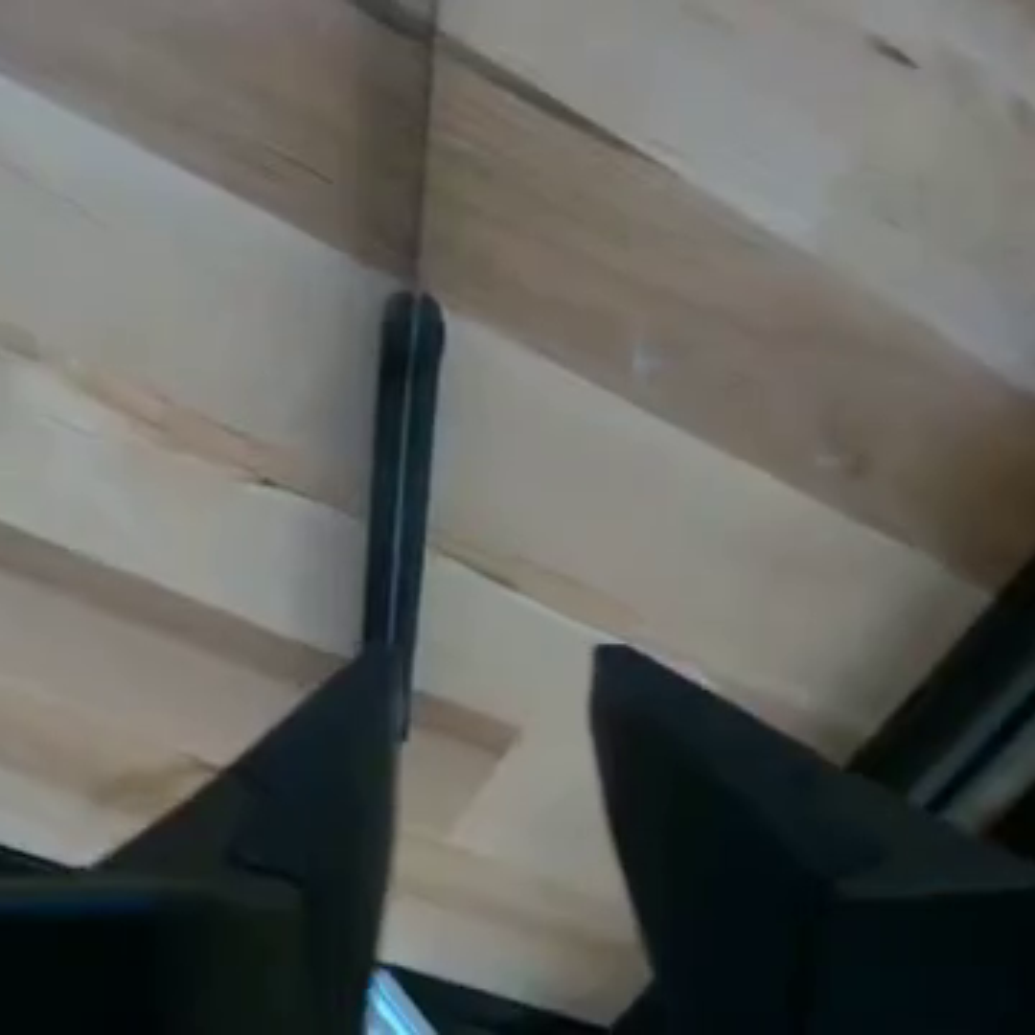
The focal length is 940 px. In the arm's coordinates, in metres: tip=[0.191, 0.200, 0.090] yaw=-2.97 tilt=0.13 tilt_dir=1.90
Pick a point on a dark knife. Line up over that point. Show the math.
Dark knife: pixel (403, 490)
Spot straight below the gripper: (463, 377)
Error right in the image ≈ -0.013 m
Error up in the image ≈ -0.025 m
Image right, in the arm's axes = (cos(yaw), sin(yaw)) = (cos(-2.97), sin(-2.97)) = (-0.985, -0.171)
Image up, in the arm's axes = (-sin(yaw), cos(yaw)) = (0.171, -0.985)
Move = error right · image right + error up · image up = -0.013 · (-0.985, -0.171) + (-0.025) · (0.171, -0.985) = (0.009, 0.027) m
New position = tip + move = (0.191, 0.200) + (0.009, 0.027) = (0.200, 0.227) m
Length of the move = √(0.009² + 0.027²) = 0.028 m
Lined up before the move (within 0.02 m)? 0.028 ≥ 0.02, so no
